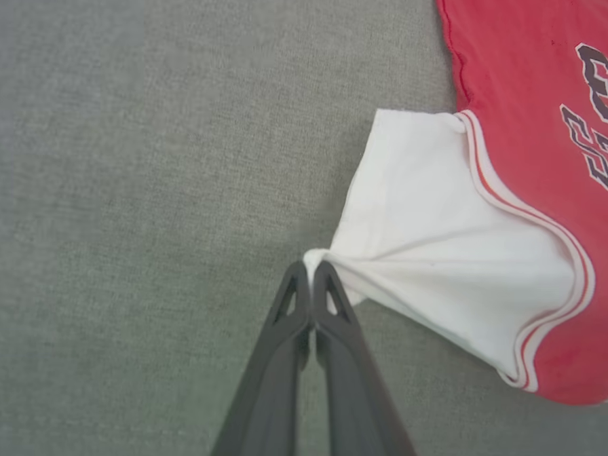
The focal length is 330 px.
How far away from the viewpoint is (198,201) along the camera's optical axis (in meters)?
0.16

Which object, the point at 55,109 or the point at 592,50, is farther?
the point at 592,50

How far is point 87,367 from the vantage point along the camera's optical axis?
0.14 m

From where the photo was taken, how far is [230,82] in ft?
0.58

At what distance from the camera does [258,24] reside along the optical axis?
7.38 inches

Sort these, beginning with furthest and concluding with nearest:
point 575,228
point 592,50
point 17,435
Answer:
point 592,50 → point 575,228 → point 17,435

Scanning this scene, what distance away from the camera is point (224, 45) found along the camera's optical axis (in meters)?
0.18

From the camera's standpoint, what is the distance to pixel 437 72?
0.20m

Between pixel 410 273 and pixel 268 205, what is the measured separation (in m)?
0.07

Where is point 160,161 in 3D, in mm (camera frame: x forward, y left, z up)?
(163, 70, 32)

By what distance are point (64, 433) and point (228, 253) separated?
0.316 ft

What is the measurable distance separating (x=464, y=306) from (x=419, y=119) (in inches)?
3.82

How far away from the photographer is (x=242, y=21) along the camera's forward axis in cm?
18.6

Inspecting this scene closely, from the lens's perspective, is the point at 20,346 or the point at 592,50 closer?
the point at 20,346

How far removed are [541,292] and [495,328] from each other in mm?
28

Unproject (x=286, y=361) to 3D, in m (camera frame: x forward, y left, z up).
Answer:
(0.069, 0.004, -0.027)

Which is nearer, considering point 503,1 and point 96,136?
point 96,136

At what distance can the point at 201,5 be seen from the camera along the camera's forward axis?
0.18 metres

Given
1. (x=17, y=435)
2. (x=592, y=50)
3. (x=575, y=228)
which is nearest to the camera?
(x=17, y=435)

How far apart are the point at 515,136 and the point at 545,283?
88 millimetres

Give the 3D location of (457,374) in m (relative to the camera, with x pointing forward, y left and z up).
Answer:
(0.169, -0.078, -0.075)

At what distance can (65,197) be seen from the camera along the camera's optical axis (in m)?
0.15

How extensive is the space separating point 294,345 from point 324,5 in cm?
21.1
